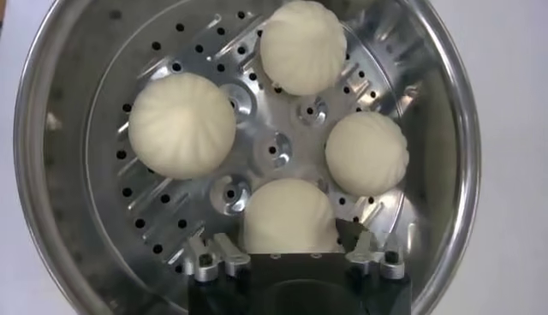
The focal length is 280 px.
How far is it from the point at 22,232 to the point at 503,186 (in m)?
0.613

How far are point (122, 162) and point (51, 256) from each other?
89 mm

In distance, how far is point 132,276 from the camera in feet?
0.658

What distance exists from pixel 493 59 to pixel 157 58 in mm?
451

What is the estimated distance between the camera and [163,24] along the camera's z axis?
8.83 inches

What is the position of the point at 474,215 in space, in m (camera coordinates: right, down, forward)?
(0.151, 0.040, 0.212)

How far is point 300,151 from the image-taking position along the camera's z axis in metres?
0.248

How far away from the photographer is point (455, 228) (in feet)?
0.697

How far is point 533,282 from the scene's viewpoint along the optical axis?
0.368 m

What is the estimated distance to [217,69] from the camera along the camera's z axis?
0.237m

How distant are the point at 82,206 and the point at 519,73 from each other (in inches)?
21.37

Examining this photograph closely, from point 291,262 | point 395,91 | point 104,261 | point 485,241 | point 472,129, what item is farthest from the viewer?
point 485,241

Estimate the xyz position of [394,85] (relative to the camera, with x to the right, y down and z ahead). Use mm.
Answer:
(112, -74, 267)

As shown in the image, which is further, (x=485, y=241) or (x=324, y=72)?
(x=485, y=241)

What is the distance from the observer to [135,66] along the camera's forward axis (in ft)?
0.709

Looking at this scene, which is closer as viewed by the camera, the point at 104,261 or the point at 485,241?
the point at 104,261

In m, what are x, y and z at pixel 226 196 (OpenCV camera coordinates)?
(-0.040, 0.027, 0.228)

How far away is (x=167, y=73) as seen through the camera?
22.4 cm

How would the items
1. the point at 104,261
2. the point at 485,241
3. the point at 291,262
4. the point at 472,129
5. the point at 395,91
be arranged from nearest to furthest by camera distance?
the point at 291,262 → the point at 104,261 → the point at 472,129 → the point at 395,91 → the point at 485,241

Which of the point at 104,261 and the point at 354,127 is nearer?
the point at 104,261

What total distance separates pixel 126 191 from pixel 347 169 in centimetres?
17.2

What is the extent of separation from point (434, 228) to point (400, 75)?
13.9cm

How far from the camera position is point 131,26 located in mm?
208
